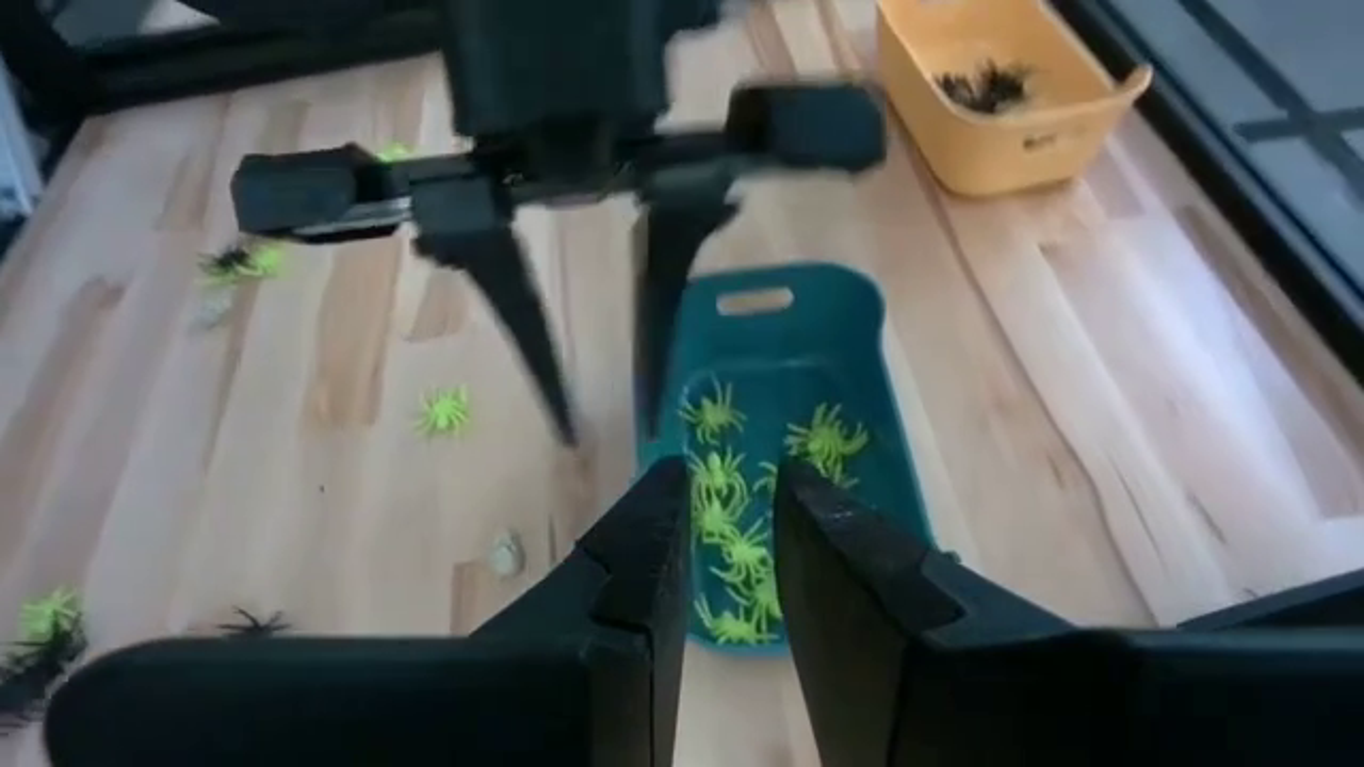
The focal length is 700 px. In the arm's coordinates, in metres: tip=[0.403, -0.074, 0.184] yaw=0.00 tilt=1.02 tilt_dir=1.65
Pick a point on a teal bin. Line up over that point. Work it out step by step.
Teal bin: pixel (778, 327)
Where the gripper would land: (770, 727)
Error right in the picture ≈ 0.017 m
Error up in the picture ≈ 0.160 m
Picture right, in the arm's axes = (cos(yaw), sin(yaw)) = (cos(0.00), sin(0.00)) = (1.000, 0.000)
Picture up, in the arm's axes = (-sin(yaw), cos(yaw)) = (0.000, 1.000)
Move = error right · picture right + error up · picture up = 0.017 · (1.000, 0.000) + 0.160 · (0.000, 1.000) = (0.017, 0.160) m
New position = tip + move = (0.403, -0.074) + (0.017, 0.160) = (0.420, 0.086) m
Length of the move = √(0.017² + 0.160²) = 0.161 m
Lined up before the move (within 0.02 m)? 0.161 ≥ 0.02, so no
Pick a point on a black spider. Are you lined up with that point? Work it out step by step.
Black spider: pixel (35, 667)
Where the gripper would land: (770, 727)
Error right in the picture ≈ -0.310 m
Error up in the picture ≈ 0.028 m
Picture right, in the arm's axes = (cos(yaw), sin(yaw)) = (cos(0.00), sin(0.00)) = (1.000, 0.000)
Picture up, in the arm's axes = (-sin(yaw), cos(yaw)) = (0.000, 1.000)
Move = error right · picture right + error up · picture up = -0.310 · (1.000, 0.000) + 0.028 · (0.000, 1.000) = (-0.310, 0.028) m
New position = tip + move = (0.403, -0.074) + (-0.310, 0.028) = (0.093, -0.046) m
Length of the move = √((-0.310)² + 0.028²) = 0.311 m
Lined up (within 0.02 m)? 0.311 ≥ 0.02, so no
